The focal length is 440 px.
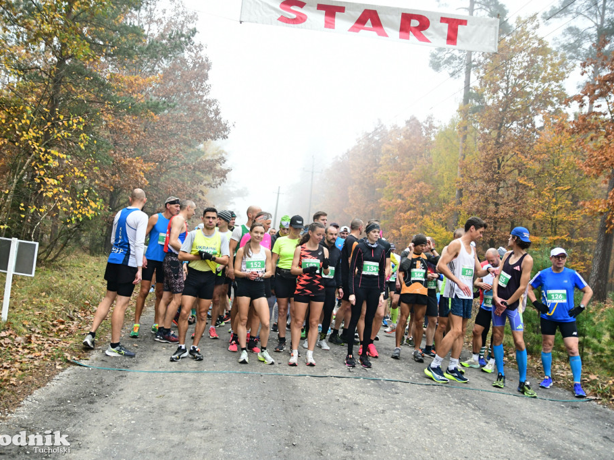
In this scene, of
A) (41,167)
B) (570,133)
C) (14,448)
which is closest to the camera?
(14,448)

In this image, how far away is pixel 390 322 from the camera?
12.3 meters

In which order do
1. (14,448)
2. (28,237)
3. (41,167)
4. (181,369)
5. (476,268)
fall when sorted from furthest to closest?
(28,237)
(41,167)
(476,268)
(181,369)
(14,448)

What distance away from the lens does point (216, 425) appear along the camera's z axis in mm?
4207

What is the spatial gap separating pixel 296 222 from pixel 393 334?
521 cm

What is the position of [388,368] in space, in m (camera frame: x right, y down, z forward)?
(1.29, 2.21, 7.00)

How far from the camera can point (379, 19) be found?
302 inches

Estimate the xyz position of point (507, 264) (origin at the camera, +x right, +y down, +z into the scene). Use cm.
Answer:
(305, 53, 674)

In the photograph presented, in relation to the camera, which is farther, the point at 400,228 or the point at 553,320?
the point at 400,228

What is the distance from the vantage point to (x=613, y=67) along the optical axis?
14832 mm

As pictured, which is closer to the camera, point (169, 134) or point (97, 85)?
point (97, 85)

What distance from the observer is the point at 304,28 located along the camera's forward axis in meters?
7.67

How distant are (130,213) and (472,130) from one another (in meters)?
24.8

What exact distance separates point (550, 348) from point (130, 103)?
1248 cm

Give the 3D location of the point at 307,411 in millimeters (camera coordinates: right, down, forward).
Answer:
(6, 1990, 4779)

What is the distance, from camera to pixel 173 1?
2276cm

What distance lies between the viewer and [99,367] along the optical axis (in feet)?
18.5

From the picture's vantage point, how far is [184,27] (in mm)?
27724

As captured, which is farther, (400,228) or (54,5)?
(400,228)

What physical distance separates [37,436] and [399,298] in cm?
618

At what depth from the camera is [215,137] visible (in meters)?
29.1

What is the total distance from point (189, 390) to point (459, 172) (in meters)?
21.8

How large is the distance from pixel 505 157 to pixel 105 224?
63.4 ft
